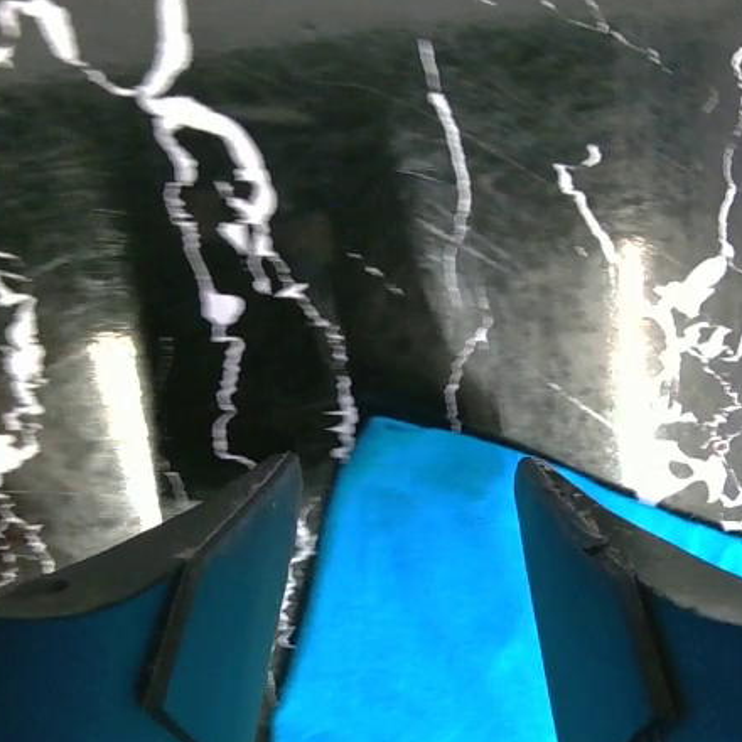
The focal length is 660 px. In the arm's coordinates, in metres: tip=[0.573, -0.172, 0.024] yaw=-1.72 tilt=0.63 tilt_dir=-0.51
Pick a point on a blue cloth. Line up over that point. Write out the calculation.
Blue cloth: pixel (415, 687)
Spot straight below the gripper: (397, 464)
Gap right in the image: about 0.005 m
Gap up in the image: about -0.064 m
Image right, in the arm's axes = (cos(yaw), sin(yaw)) = (cos(-1.72), sin(-1.72)) = (-0.149, -0.989)
Image up, in the arm's axes = (-sin(yaw), cos(yaw)) = (0.989, -0.149)
Move = gap right * image right + gap up * image up = 0.005 * (-0.149, -0.989) + (-0.064) * (0.989, -0.149) = (-0.064, 0.005) m
Target = tip + move = (0.573, -0.172) + (-0.064, 0.005) = (0.509, -0.167) m
Length of the move = sqrt((-0.064)^2 + 0.005^2) = 0.064 m
Lined up before moving (within 0.02 m)? 0.064 >= 0.02, so no
